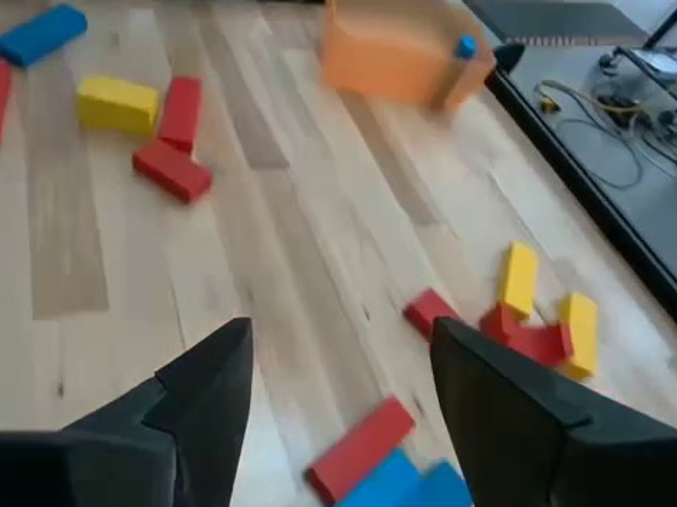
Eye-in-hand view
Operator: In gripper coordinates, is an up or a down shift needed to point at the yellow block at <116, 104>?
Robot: It's up in the gripper's frame.
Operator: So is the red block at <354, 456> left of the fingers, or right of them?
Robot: right
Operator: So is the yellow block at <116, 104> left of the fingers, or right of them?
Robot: left
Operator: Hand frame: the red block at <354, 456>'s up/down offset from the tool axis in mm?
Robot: Should be 154mm down.
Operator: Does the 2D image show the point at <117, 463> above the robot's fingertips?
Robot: No.
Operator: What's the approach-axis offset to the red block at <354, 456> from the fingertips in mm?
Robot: Approximately 124mm.
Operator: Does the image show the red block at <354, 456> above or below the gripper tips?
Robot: The red block at <354, 456> appears below the gripper tips in the image.
